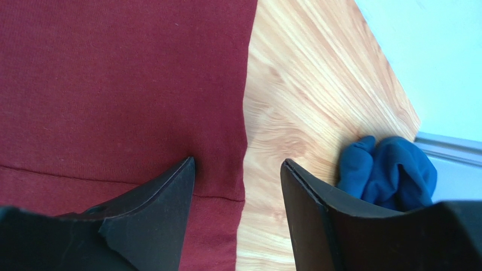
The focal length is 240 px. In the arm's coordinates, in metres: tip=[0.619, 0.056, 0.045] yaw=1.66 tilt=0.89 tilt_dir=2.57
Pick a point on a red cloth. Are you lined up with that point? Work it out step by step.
Red cloth: at (122, 70)
Going straight down, the gripper lands at: (222, 156)
Error right in the picture ≈ -0.056 m
Error up in the picture ≈ 0.055 m
Picture right, in the arm's axes = (cos(yaw), sin(yaw)) = (cos(1.66), sin(1.66)) = (-0.089, 0.996)
Picture up, in the arm's axes = (-sin(yaw), cos(yaw)) = (-0.996, -0.089)
Move = error right · picture right + error up · picture up = -0.056 · (-0.089, 0.996) + 0.055 · (-0.996, -0.089) = (-0.050, -0.061) m
New position = tip + move = (0.619, 0.056) + (-0.050, -0.061) = (0.569, -0.005) m
Length of the move = √((-0.050)² + (-0.061)²) = 0.079 m
Lined up (within 0.02 m)? 0.079 ≥ 0.02, so no
